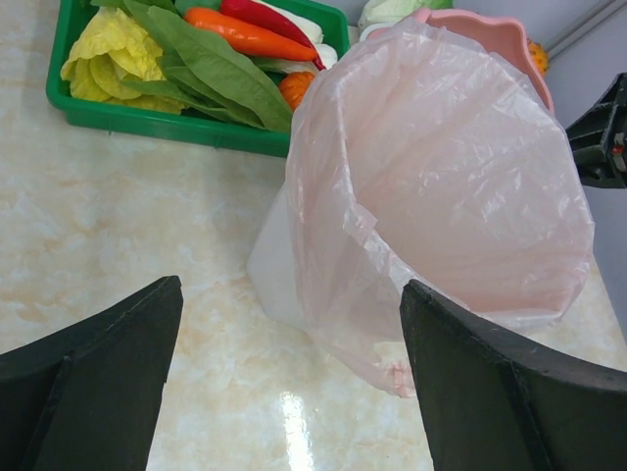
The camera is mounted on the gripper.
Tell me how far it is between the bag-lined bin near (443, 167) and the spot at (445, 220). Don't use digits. five centimetres
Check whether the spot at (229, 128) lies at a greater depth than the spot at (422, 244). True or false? true
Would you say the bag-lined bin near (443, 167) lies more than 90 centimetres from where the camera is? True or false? false
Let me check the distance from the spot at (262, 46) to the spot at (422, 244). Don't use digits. thirty-one centimetres
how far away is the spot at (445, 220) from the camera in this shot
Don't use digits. thirty-nine centimetres
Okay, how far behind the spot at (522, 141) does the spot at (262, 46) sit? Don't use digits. fifteen centimetres
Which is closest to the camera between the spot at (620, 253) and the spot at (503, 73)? the spot at (503, 73)
